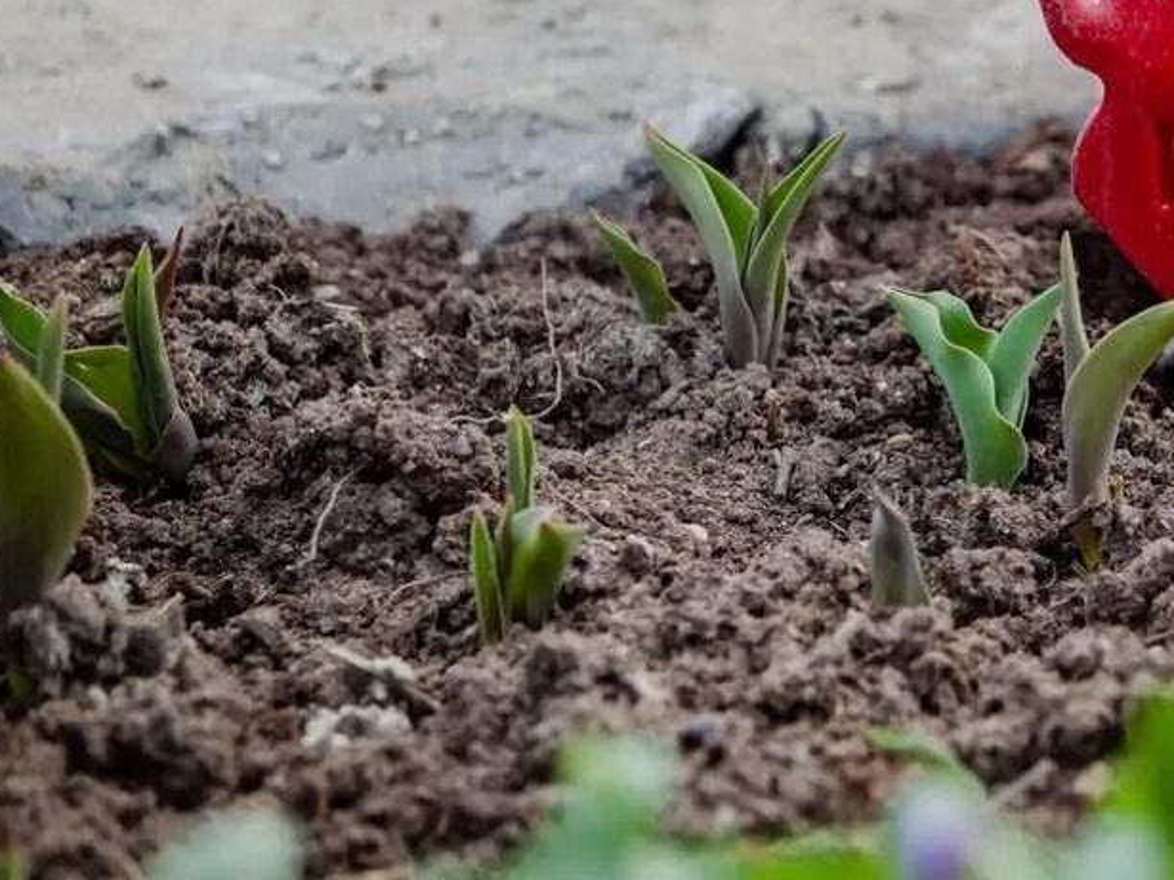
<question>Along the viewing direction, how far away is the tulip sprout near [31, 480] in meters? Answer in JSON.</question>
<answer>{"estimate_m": 1.39}</answer>
